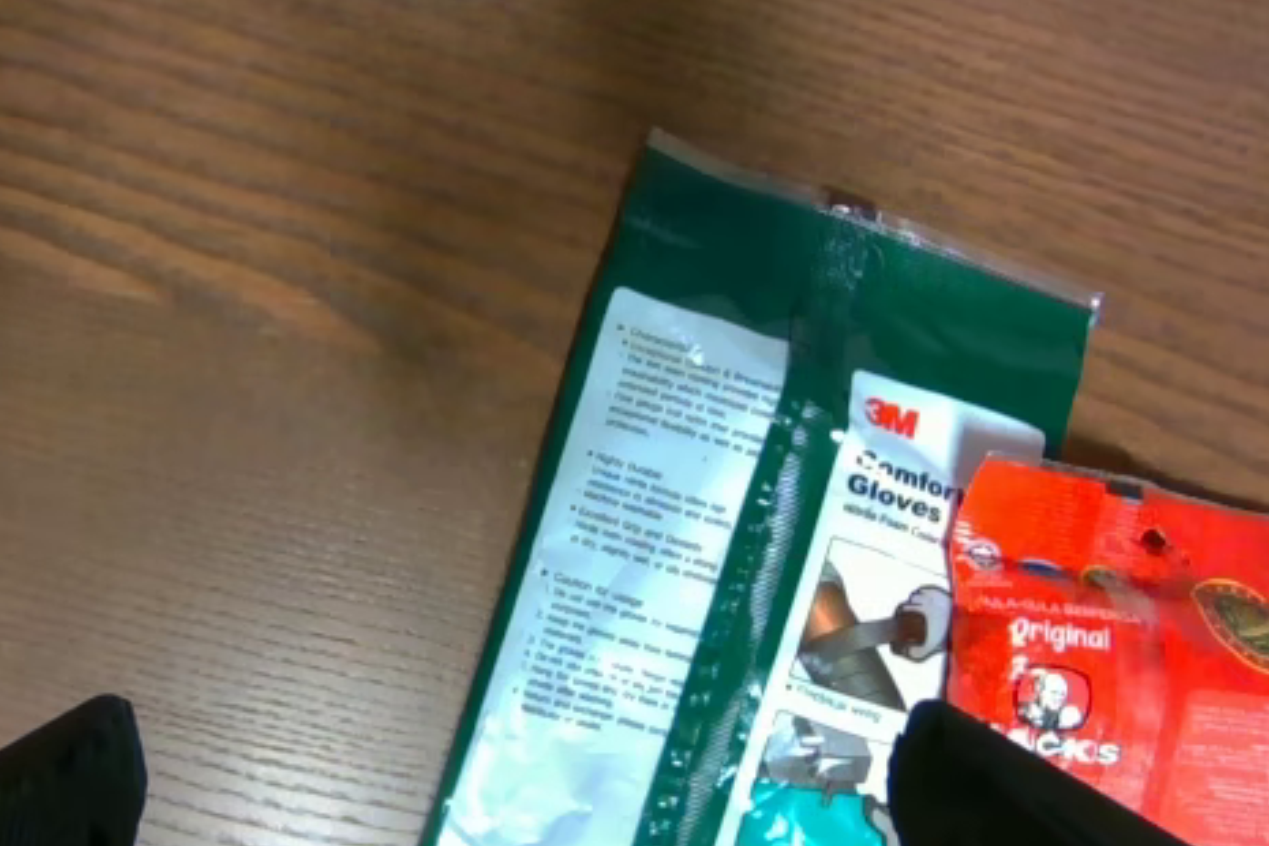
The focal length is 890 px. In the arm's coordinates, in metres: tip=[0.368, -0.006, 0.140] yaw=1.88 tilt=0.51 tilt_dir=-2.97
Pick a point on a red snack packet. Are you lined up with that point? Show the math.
Red snack packet: at (1150, 601)
Going straight down, the gripper lands at: (457, 583)
Offset right in the picture ≈ 0.178 m
Offset up in the picture ≈ 0.000 m
Picture right, in the arm's axes = (cos(yaw), sin(yaw)) = (cos(1.88), sin(1.88)) = (-0.304, 0.953)
Picture up, in the arm's axes = (-sin(yaw), cos(yaw)) = (-0.953, -0.304)
Move = offset right × picture right + offset up × picture up = 0.178 × (-0.304, 0.953) + 0.000 × (-0.953, -0.304) = (-0.054, 0.170) m
Goal = tip + move = (0.368, -0.006) + (-0.054, 0.170) = (0.314, 0.164) m
Distance to move = √((-0.054)² + 0.170²) = 0.178 m
Lined up (within 0.02 m)? 0.178 ≥ 0.02, so no
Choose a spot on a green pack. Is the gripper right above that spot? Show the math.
Green pack: at (811, 364)
Going straight down, the gripper lands at: (457, 583)
Offset right in the picture ≈ 0.097 m
Offset up in the picture ≈ 0.063 m
Picture right, in the arm's axes = (cos(yaw), sin(yaw)) = (cos(1.88), sin(1.88)) = (-0.304, 0.953)
Picture up, in the arm's axes = (-sin(yaw), cos(yaw)) = (-0.953, -0.304)
Move = offset right × picture right + offset up × picture up = 0.097 × (-0.304, 0.953) + 0.063 × (-0.953, -0.304) = (-0.090, 0.073) m
Goal = tip + move = (0.368, -0.006) + (-0.090, 0.073) = (0.278, 0.067) m
Distance to move = √((-0.090)² + 0.073²) = 0.116 m
Lined up (within 0.02 m)? 0.116 ≥ 0.02, so no
